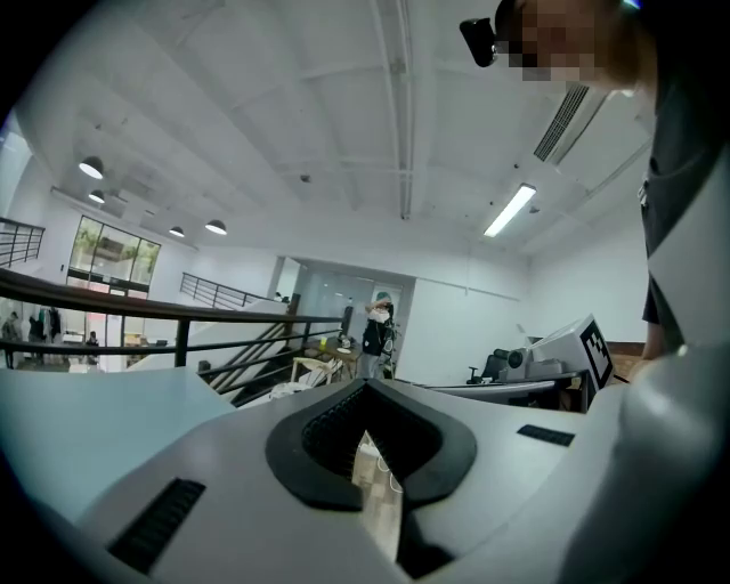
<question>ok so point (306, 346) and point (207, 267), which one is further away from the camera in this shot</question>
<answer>point (207, 267)</answer>
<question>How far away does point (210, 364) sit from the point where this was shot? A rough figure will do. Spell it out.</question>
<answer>one hundred ninety-seven centimetres</answer>
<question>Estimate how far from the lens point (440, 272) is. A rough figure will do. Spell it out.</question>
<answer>three hundred thirty-eight centimetres</answer>
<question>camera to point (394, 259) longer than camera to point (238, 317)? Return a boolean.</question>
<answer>true</answer>
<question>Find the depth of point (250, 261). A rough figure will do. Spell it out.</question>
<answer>four hundred forty-one centimetres</answer>
